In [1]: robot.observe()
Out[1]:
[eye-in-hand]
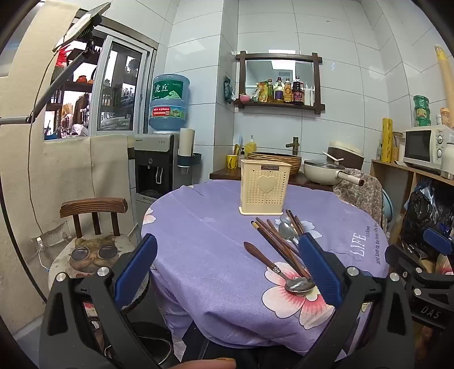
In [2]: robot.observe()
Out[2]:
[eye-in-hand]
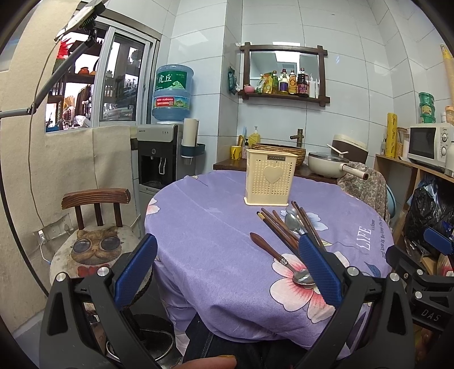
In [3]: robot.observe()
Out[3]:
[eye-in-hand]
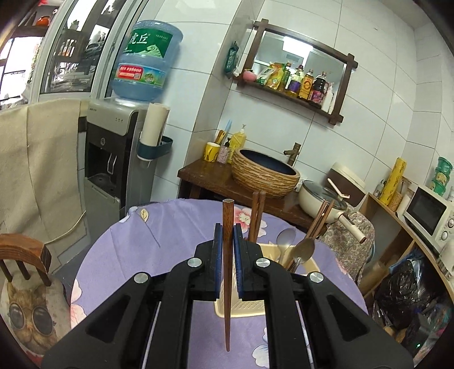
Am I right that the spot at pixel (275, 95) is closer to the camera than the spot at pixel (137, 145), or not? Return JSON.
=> {"answer": false}
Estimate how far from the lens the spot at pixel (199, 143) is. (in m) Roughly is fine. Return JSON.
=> {"answer_m": 0.96}
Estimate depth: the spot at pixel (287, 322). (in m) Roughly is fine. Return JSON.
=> {"answer_m": 0.04}
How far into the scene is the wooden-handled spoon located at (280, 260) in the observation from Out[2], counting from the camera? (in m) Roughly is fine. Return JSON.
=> {"answer_m": 0.27}
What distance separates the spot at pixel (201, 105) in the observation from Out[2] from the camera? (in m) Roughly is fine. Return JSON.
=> {"answer_m": 1.14}
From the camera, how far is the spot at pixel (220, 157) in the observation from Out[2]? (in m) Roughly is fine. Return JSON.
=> {"answer_m": 1.25}
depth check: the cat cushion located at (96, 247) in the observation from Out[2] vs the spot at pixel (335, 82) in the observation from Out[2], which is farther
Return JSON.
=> {"answer": "spot at pixel (335, 82) in the observation from Out[2]"}
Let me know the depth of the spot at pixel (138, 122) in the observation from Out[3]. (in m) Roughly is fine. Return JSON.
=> {"answer_m": 0.60}
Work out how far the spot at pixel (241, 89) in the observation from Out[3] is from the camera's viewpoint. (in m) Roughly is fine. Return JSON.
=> {"answer_m": 1.06}
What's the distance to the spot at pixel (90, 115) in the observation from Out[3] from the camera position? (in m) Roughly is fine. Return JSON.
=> {"answer_m": 0.58}
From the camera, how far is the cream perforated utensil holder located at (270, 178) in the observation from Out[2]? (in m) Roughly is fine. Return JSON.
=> {"answer_m": 0.48}
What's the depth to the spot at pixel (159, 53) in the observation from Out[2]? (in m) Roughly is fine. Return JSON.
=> {"answer_m": 1.04}
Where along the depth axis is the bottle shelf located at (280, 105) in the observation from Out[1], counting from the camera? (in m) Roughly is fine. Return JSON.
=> {"answer_m": 1.29}
